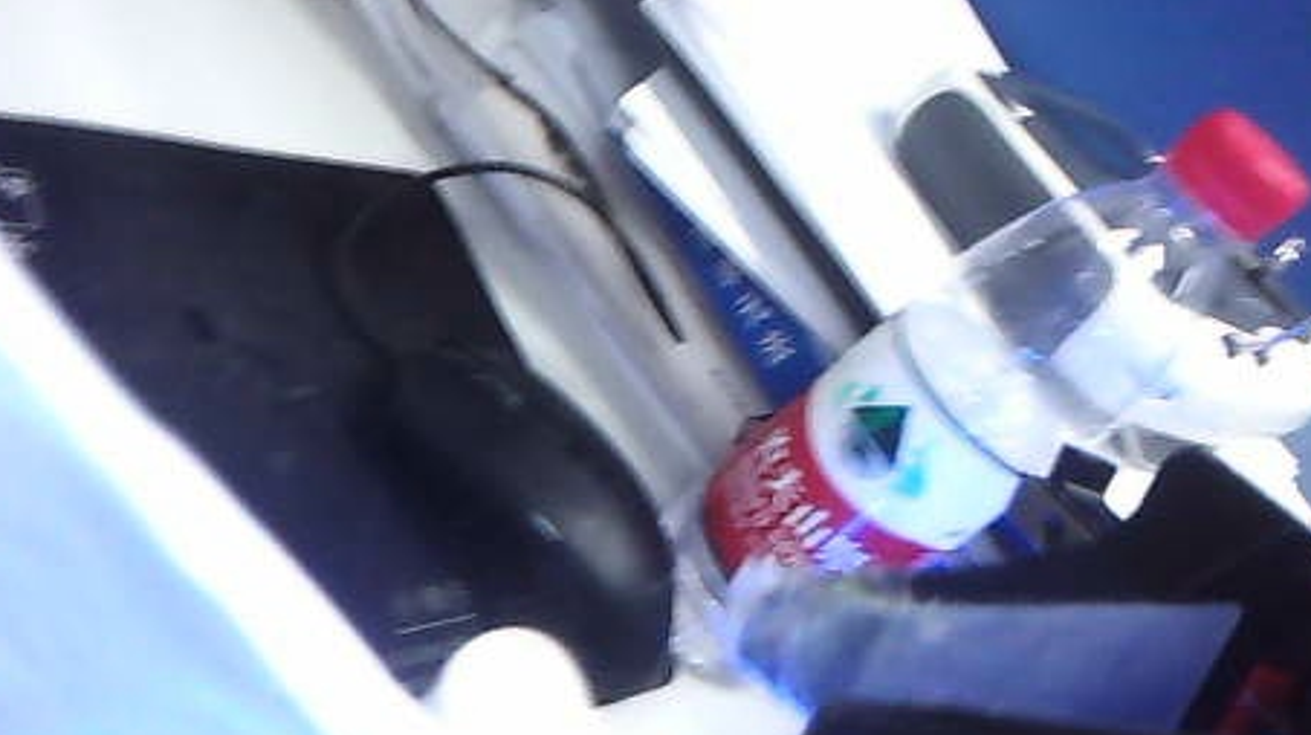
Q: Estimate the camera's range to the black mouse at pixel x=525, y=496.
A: The black mouse at pixel x=525, y=496 sits about 37.0 cm away.
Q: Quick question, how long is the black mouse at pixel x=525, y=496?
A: About 11.9 cm, I think.
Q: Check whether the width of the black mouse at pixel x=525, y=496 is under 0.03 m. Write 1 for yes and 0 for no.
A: 0
